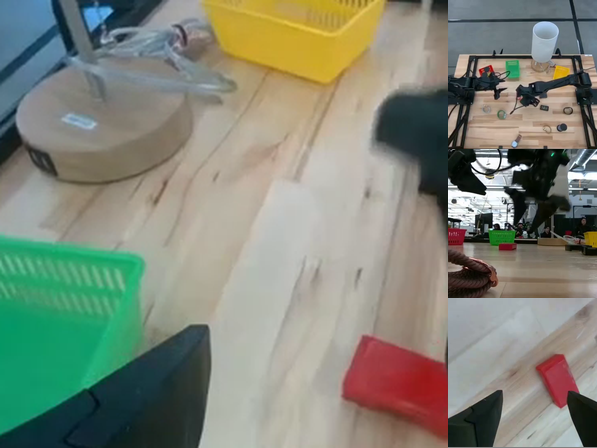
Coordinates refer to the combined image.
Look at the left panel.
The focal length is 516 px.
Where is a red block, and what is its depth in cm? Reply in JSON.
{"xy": [402, 386], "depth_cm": 26.8}
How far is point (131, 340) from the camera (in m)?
0.29
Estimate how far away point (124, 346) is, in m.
0.28
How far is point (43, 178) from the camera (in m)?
0.41
